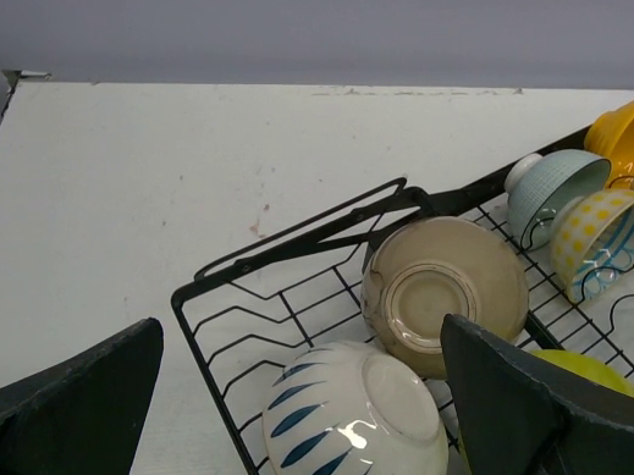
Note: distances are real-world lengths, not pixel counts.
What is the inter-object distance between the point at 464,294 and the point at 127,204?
364 mm

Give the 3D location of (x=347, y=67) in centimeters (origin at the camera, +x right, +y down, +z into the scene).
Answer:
(4.1, -22.8, 64.1)

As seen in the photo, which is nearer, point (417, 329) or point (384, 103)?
point (417, 329)

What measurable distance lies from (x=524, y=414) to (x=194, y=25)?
1.983 feet

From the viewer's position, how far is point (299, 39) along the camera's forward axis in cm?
60.6

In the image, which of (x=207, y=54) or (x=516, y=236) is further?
(x=207, y=54)

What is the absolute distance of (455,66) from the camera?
0.647 meters

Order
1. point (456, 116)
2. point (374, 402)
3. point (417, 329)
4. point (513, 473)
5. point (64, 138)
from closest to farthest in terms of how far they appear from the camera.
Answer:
point (513, 473), point (374, 402), point (417, 329), point (64, 138), point (456, 116)

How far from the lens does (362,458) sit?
0.224 metres

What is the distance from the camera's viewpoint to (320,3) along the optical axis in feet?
1.862

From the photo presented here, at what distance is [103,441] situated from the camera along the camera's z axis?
107 mm

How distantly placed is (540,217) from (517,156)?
0.530 feet

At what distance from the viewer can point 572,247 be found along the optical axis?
40.6 cm

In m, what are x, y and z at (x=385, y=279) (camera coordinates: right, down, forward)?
(0.043, 0.026, 0.297)

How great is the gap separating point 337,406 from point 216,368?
196 millimetres

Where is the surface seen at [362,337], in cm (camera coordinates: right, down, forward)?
(4.1, 9.0, 42.6)

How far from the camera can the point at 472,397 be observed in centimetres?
11.8

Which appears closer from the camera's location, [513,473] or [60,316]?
[513,473]

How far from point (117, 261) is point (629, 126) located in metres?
0.546

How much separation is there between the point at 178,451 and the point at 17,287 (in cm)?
21.8

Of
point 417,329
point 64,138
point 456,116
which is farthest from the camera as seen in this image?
point 456,116

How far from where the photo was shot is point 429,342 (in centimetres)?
27.8

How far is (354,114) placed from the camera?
1.958 ft
